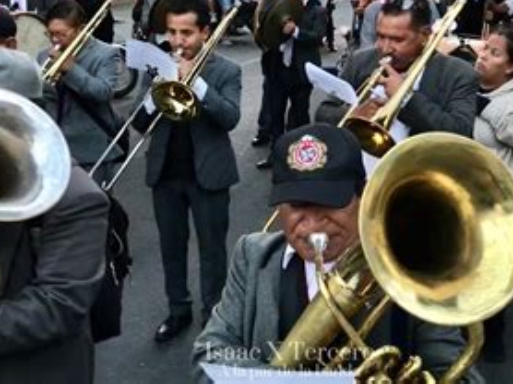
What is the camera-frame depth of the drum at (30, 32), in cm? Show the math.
Edges: (32, 12), (32, 57)
Actual span across the view ≈ 26.8 cm
Span in pixels = 57 - 12 = 45 px
Focal length ≈ 830 px
Distance = focal length * actual span / span in pixels = 830 * 26.8 / 45 = 494.3 cm
